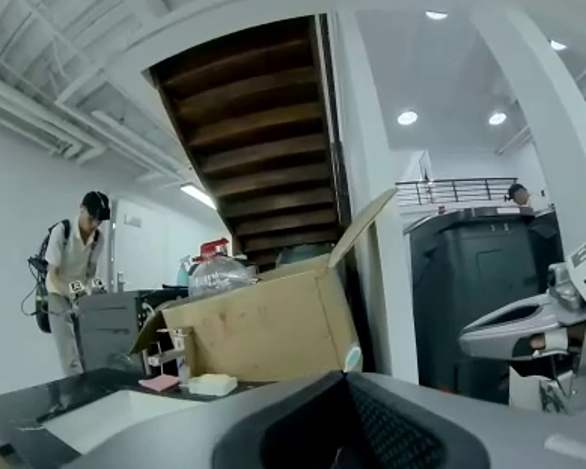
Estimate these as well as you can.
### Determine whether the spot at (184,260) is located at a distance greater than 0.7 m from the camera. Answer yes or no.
Yes.

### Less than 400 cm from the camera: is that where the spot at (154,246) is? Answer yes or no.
Yes.

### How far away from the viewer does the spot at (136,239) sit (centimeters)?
262.6 cm.

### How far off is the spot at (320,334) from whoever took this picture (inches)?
20.4 in.

